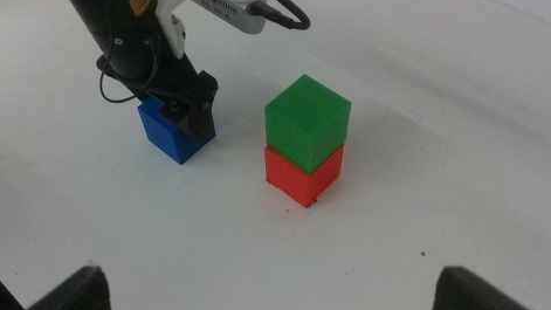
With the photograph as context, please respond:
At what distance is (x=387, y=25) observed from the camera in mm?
619

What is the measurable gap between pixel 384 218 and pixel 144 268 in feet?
0.70

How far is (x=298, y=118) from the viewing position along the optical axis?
40.9 centimetres

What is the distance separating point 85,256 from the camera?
0.46m

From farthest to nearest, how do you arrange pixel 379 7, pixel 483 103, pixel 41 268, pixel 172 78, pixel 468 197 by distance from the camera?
pixel 379 7
pixel 483 103
pixel 468 197
pixel 41 268
pixel 172 78

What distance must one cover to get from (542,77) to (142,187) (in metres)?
0.42

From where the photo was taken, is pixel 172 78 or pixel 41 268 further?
pixel 41 268

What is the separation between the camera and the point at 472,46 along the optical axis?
0.60m

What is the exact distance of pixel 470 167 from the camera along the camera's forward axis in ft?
1.66

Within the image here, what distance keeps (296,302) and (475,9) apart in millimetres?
409

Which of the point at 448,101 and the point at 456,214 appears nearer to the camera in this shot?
the point at 456,214

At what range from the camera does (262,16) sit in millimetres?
412

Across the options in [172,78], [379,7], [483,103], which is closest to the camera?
[172,78]

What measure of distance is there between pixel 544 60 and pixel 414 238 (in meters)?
0.27

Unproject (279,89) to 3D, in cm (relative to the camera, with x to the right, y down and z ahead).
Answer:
(0.4, -7.0, 56.5)

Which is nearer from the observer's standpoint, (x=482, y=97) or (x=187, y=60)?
(x=187, y=60)

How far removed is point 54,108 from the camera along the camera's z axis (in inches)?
22.01

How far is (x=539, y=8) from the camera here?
607 mm

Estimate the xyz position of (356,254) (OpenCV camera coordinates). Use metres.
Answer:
(0.069, 0.085, 0.455)

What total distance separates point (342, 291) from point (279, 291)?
0.169ft

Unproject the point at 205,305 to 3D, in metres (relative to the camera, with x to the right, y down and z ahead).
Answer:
(-0.058, 0.124, 0.431)

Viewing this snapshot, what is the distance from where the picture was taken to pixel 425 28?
2.016 ft

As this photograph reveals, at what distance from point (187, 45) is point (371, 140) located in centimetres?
24.1
